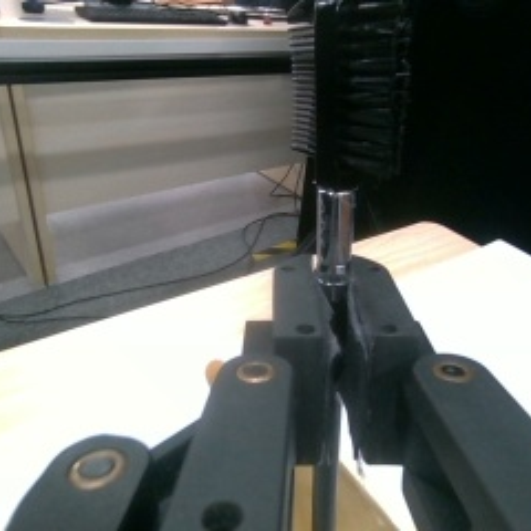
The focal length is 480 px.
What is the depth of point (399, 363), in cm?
7.8
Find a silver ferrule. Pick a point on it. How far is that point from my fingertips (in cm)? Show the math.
Where the fingertips would meet: at (325, 293), depth ≈ 11.2 cm
Silver ferrule: at (335, 200), depth ≈ 8.9 cm
Forward = object depth − fingertip depth = 8.9 − 11.2 = -2.3 cm
Right of the fingertips ≈ 0.0 cm
Down from the fingertips ≈ -1.9 cm
Total distance = √(forward² + right² + down²) = √((-2.3)² + 0.0² + (-1.9)²) = 3.0 cm
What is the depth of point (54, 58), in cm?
82.5
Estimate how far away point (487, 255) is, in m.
0.556
